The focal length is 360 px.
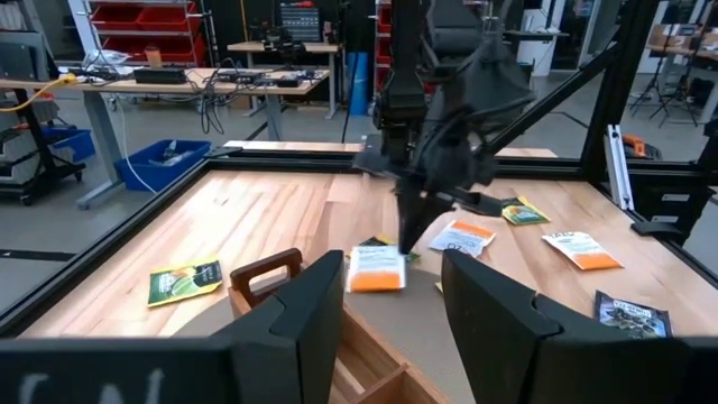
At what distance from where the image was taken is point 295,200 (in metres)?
0.60

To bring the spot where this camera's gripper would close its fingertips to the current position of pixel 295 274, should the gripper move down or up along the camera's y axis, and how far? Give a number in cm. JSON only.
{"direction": "down", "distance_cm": 5.0}

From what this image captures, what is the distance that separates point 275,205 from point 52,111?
2.80m

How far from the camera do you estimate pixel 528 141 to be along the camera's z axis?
3.17 meters

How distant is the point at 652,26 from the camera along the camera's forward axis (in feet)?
1.81

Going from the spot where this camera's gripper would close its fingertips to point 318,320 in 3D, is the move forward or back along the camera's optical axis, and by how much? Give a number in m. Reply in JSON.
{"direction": "back", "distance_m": 0.038}

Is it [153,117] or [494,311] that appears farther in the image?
[153,117]

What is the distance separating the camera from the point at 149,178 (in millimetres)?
2475

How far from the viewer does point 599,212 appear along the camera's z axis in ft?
1.86

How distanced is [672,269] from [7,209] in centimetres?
316.3

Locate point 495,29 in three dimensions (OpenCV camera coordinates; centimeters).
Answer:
(13.1, -17.2, 35.4)

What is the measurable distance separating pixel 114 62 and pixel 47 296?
94.75 inches

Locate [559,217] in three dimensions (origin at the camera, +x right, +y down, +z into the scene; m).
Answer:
(0.300, 0.018, 0.550)

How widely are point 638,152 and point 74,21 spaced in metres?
5.86

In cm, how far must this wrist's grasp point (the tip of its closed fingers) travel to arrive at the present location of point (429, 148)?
29.5

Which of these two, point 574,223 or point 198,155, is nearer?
point 574,223

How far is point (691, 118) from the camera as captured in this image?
12.189ft

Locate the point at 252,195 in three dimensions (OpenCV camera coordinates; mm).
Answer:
(-184, -16, 612)

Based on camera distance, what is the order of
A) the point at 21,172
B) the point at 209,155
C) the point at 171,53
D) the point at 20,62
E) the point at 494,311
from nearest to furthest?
the point at 494,311 < the point at 209,155 < the point at 20,62 < the point at 21,172 < the point at 171,53

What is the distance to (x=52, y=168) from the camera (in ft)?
7.98

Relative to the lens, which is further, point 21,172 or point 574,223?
point 21,172

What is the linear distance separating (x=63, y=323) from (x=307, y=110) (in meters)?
3.82

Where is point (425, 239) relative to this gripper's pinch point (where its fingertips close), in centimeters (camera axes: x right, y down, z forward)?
(7.6, 2.8, 38.4)

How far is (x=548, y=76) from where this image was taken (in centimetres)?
361.7

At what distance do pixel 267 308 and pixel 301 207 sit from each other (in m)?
0.51

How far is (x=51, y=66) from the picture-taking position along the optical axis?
1958mm

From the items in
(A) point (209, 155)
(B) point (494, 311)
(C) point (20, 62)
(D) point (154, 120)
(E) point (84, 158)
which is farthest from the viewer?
(D) point (154, 120)
